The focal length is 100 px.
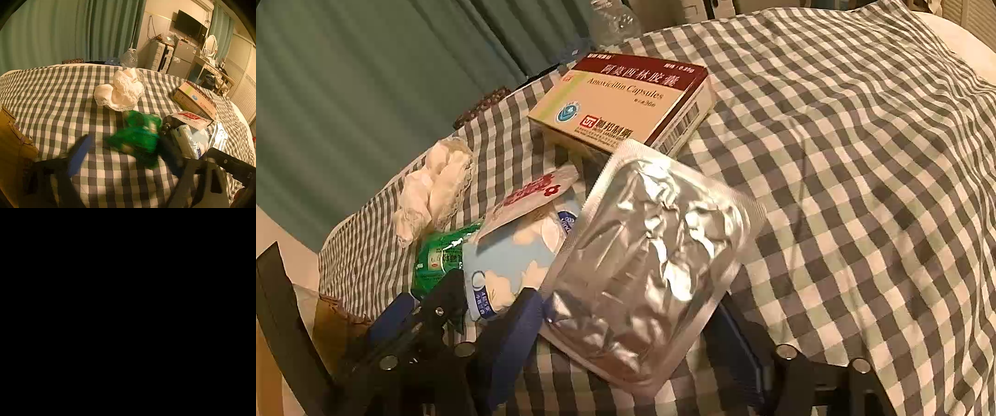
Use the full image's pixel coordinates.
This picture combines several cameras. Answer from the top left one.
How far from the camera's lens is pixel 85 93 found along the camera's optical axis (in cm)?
15.8

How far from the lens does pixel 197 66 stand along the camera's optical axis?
132.9 cm

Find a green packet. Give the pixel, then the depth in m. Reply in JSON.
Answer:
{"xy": [140, 136], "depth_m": 0.104}

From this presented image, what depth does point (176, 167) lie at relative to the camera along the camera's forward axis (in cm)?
6.1

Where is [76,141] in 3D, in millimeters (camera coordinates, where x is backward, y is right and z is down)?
(-104, -57, 38)

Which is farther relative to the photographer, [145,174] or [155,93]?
[155,93]

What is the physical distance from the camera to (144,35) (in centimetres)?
129.8

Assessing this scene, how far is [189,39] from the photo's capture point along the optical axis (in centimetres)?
118.1

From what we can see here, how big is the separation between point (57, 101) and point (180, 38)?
71.44 inches

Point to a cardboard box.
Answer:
(14, 140)

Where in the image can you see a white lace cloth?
[121,91]

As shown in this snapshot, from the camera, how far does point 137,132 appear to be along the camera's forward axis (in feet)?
0.353

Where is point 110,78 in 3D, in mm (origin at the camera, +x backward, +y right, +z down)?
(-190, -28, -63)

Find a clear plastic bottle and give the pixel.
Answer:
(129, 57)

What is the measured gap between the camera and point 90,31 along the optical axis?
3.983 ft

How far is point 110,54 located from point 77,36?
72.7cm

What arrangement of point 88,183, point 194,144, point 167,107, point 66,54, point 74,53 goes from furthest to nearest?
point 74,53 > point 66,54 > point 167,107 > point 194,144 > point 88,183

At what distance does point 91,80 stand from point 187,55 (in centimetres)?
163.7

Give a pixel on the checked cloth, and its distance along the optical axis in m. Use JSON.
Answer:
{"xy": [63, 89], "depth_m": 0.155}

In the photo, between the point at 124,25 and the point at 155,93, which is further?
the point at 124,25

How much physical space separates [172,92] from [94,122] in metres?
0.174

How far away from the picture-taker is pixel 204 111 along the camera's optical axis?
155 mm
